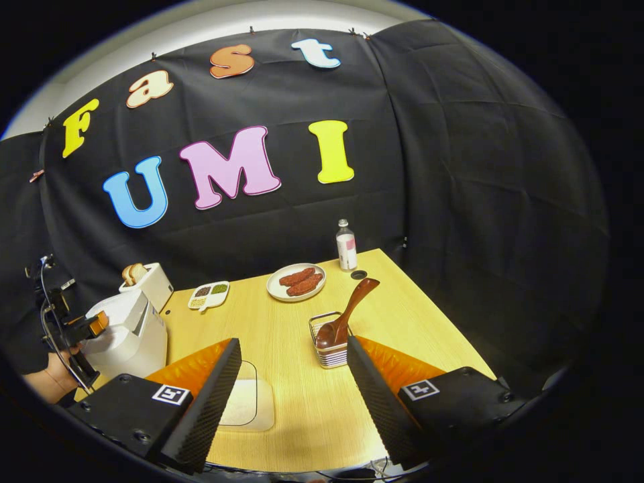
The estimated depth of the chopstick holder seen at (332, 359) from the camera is 0.362 m.
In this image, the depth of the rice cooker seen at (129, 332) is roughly 0.273 m.
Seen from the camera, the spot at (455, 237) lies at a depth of 0.792 m.
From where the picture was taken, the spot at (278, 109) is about 0.693 m away.
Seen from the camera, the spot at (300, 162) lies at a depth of 0.795 m.
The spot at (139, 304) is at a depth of 0.380 m.
